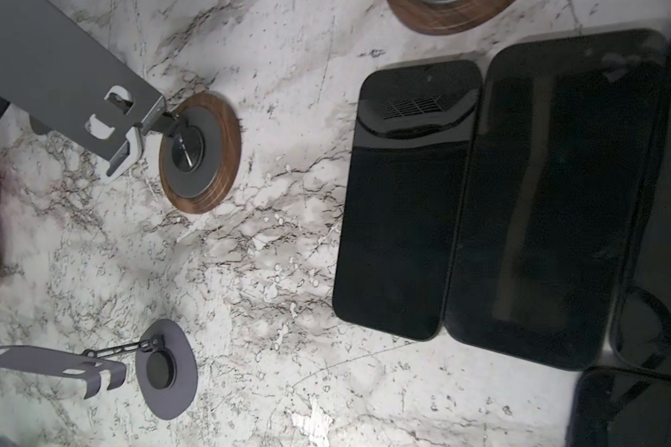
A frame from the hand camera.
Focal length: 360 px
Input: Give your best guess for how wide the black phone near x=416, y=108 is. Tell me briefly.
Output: roughly 6.8 cm
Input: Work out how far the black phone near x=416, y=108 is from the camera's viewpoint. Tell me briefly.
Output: The black phone near x=416, y=108 sits about 20.9 cm away.
